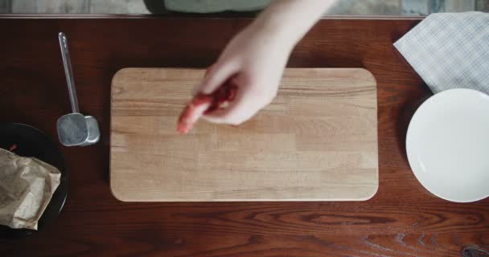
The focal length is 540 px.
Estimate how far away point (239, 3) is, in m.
1.122
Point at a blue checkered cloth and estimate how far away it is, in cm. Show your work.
Pixel: (449, 50)
Opposite edges: (396, 42), (488, 57)
Apparent size = √((488 − 396)² + (57 − 42)²) = 93 px
Actual size ≈ 18.6 cm
Depth = focal length × actual size ÷ apparent size = 540 × 18.6 ÷ 93 = 108.0 cm
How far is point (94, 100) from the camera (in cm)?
105.3
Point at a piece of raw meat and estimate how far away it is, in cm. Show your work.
Pixel: (204, 106)
Opposite edges: (177, 125), (235, 85)
Apparent size = √((235 − 177)² + (125 − 85)²) = 70 px
Actual size ≈ 10.7 cm
Depth = focal length × actual size ÷ apparent size = 540 × 10.7 ÷ 70 = 82.5 cm
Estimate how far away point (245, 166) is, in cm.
101.8
